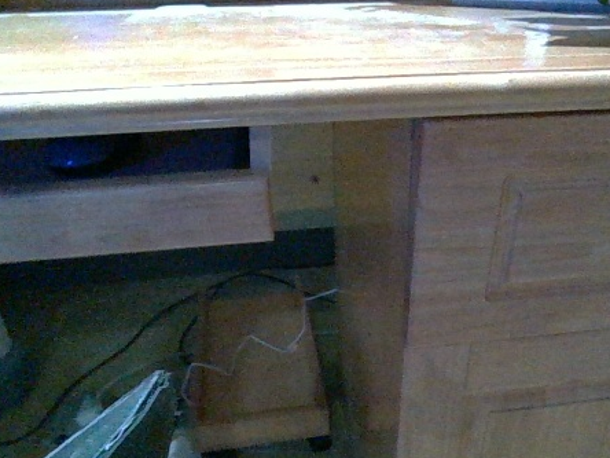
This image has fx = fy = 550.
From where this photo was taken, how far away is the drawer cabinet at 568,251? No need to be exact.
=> 16 inches
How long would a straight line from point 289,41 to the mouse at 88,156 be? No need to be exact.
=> 8 inches
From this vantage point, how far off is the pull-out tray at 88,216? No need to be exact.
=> 14 inches
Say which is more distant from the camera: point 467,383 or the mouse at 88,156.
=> point 467,383
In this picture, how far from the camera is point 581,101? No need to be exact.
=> 13 inches
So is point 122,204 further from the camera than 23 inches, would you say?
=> no
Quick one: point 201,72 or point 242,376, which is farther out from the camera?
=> point 242,376
